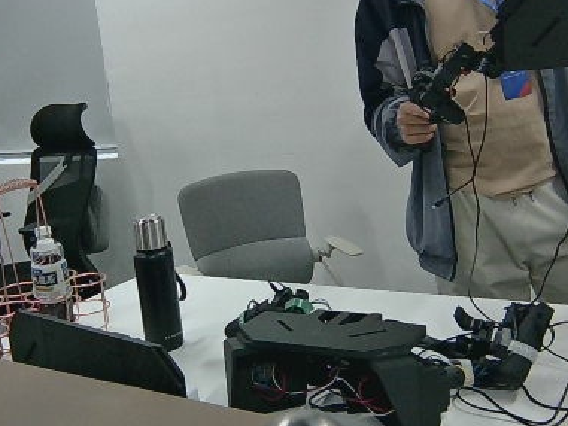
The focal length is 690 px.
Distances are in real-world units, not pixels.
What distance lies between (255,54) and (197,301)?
1473mm

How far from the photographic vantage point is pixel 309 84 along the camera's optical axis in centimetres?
263.5

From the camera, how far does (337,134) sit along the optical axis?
2633 mm

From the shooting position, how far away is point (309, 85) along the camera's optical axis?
2637 mm

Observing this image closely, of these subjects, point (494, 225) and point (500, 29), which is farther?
point (494, 225)

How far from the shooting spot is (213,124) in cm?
288.4

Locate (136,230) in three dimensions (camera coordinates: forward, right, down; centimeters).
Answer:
(120.1, -26.0, 3.0)

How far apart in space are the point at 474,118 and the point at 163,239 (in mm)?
701

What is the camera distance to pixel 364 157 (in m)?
2.604

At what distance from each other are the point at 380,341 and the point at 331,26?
1.869 m

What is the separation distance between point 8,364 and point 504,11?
928mm

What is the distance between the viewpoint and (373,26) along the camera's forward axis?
1.523 m

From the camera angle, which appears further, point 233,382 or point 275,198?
point 275,198

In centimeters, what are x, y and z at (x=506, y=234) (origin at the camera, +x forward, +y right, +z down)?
(149.4, 47.1, 4.5)

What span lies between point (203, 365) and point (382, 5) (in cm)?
86.4

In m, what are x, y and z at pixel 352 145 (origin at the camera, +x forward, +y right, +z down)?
(2.614, 0.258, -0.257)

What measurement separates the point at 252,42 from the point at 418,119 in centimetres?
145.5

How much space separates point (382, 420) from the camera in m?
0.923

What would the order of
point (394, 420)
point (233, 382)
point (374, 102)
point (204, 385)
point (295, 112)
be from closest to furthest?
point (394, 420)
point (233, 382)
point (204, 385)
point (374, 102)
point (295, 112)

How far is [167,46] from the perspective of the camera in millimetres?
2896

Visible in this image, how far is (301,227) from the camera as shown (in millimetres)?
2373

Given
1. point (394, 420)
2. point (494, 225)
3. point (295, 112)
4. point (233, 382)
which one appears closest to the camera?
point (394, 420)

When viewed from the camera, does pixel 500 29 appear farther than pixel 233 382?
Yes
